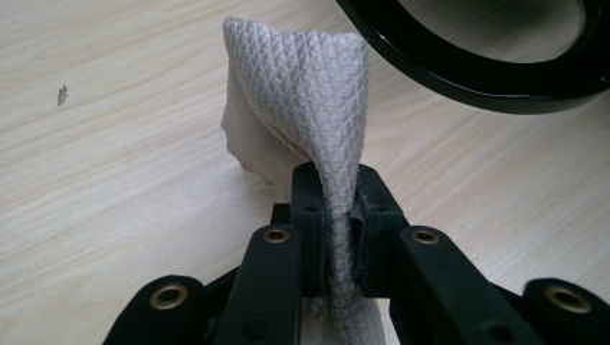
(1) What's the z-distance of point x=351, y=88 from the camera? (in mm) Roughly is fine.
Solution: 87 mm
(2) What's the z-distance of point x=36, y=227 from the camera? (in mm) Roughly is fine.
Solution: 179 mm
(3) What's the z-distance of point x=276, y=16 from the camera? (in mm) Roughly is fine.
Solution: 251 mm
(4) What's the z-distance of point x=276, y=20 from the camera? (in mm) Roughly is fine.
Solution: 249 mm
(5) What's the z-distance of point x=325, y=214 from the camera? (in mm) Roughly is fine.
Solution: 86 mm
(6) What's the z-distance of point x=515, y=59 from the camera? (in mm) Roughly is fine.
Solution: 254 mm
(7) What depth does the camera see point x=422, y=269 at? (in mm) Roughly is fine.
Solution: 62 mm
